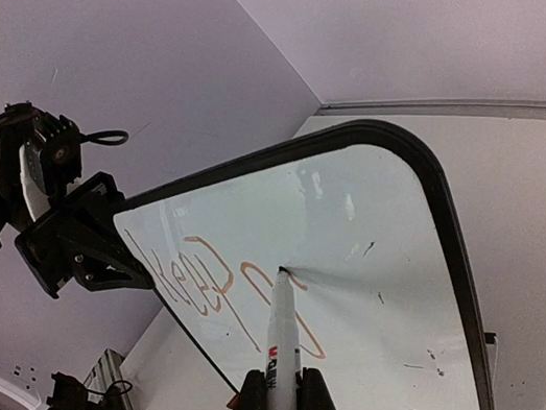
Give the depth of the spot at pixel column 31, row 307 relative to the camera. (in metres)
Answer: 0.586
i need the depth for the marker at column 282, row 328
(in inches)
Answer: 4.3
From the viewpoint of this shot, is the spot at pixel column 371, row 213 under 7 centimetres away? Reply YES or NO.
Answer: NO
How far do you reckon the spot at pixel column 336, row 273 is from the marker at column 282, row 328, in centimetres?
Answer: 3.3
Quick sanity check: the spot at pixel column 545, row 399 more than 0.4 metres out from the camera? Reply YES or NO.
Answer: NO
